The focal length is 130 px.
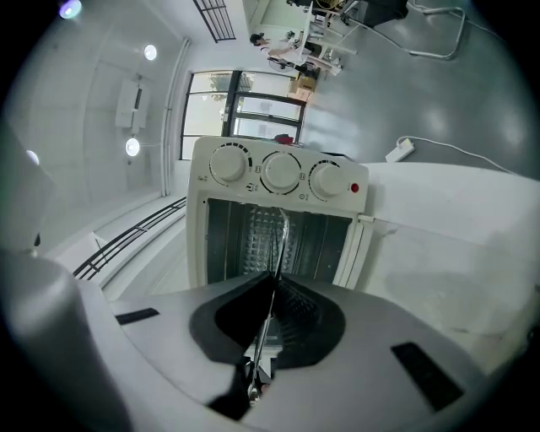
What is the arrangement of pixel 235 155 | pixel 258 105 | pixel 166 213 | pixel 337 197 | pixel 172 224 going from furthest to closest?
1. pixel 258 105
2. pixel 166 213
3. pixel 172 224
4. pixel 337 197
5. pixel 235 155

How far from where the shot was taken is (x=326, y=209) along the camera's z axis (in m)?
0.17

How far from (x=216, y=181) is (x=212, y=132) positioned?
471.5cm

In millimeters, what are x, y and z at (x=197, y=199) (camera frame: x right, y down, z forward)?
(-98, -17, 152)

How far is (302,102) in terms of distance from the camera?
10.666ft

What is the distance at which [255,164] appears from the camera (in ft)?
0.49

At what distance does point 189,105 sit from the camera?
3108mm

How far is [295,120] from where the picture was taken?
350.0 centimetres

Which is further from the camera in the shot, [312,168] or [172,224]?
[172,224]

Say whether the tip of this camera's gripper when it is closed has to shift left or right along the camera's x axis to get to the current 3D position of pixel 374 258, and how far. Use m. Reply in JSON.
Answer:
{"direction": "right", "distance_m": 0.154}

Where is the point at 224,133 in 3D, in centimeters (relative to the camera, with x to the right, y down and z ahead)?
(-159.1, -254.1, 360.7)

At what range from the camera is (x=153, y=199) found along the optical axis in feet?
11.23

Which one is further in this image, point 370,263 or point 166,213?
point 166,213

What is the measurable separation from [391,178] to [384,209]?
46 millimetres

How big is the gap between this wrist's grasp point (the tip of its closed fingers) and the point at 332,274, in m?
0.17

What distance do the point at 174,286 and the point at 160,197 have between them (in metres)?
3.31

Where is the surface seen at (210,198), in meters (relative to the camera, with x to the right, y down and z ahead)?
(-0.085, -0.019, 0.163)

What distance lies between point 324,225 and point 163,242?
7.850 ft

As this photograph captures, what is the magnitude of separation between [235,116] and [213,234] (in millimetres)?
4575

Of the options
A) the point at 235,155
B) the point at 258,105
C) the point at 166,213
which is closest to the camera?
the point at 235,155

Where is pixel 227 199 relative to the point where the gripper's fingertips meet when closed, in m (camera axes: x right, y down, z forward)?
(-0.052, -0.070, 0.051)

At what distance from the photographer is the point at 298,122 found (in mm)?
3539

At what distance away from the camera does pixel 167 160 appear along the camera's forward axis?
3.42 metres

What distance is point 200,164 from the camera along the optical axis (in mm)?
144

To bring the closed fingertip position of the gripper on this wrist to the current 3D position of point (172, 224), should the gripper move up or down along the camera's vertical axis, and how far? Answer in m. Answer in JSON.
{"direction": "down", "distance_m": 0.190}

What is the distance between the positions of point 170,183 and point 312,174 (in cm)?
545.6

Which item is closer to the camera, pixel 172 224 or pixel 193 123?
pixel 172 224
